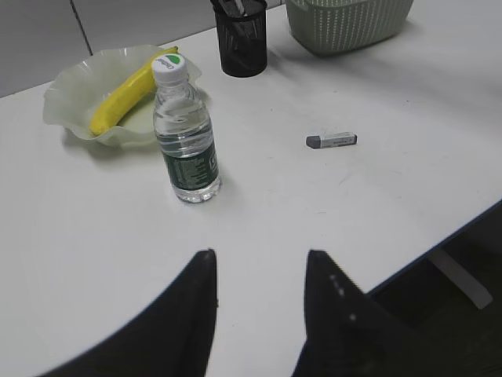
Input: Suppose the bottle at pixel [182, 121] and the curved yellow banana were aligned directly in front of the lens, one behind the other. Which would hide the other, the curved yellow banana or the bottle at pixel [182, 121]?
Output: the bottle
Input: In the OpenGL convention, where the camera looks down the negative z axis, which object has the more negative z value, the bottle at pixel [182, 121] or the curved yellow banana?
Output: the curved yellow banana
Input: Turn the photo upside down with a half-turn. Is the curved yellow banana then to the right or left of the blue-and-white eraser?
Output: right
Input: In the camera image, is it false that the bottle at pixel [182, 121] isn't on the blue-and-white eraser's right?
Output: no
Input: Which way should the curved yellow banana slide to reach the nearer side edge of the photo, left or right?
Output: left
